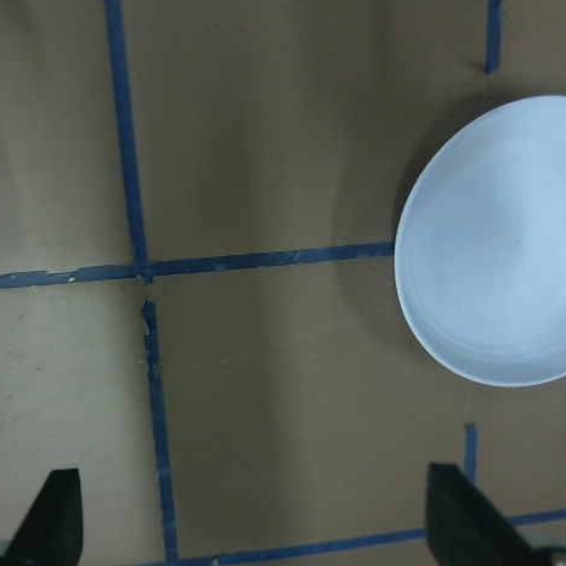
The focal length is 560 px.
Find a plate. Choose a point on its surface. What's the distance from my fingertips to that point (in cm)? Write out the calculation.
Where the fingertips would meet: at (248, 480), depth ~ 16.0 cm
Plate: at (494, 233), depth ~ 40.3 cm
Forward = object depth - fingertip depth = 40.3 - 16.0 = 24.3 cm
Right of the fingertips ~ 19.5 cm
Down from the fingertips ~ -8.9 cm
Total distance = sqrt(forward**2 + right**2 + down**2) = sqrt(24.3**2 + 19.5**2 + (-8.9)**2) = 32.4 cm
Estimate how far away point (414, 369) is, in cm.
42.4
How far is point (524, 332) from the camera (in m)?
0.422
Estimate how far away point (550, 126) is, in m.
0.380
